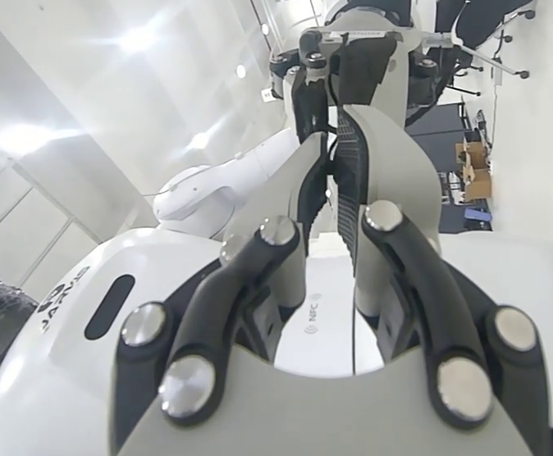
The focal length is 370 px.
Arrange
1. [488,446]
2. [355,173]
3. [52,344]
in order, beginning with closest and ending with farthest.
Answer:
[488,446]
[355,173]
[52,344]

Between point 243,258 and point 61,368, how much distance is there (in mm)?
419

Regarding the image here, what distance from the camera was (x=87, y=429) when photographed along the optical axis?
1.361 feet

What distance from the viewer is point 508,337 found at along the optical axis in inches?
2.65

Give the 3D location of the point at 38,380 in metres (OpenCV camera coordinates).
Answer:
(-0.218, 0.131, 0.440)

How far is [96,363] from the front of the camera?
1.424 ft

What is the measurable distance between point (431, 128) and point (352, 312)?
4322mm

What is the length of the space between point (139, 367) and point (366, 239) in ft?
0.164

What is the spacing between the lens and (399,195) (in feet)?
0.304

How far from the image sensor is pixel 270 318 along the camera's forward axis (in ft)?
0.305

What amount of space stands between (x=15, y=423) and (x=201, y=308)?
44.4 cm

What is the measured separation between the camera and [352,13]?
0.207 metres

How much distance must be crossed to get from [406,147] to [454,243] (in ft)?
1.055

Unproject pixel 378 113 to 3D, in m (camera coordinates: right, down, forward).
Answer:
(0.032, -0.035, 0.106)

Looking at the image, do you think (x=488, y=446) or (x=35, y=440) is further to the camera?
(x=35, y=440)

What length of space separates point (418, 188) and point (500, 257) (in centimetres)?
31.4

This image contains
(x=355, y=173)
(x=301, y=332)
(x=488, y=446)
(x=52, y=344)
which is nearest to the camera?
(x=488, y=446)

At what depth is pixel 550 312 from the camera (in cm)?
30.2

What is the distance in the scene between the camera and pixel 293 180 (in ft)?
0.337

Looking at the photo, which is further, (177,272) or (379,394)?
(177,272)

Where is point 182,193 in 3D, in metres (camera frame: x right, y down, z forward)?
(-0.137, -0.059, 0.586)

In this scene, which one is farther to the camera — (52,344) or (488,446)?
(52,344)

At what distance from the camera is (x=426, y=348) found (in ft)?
0.227
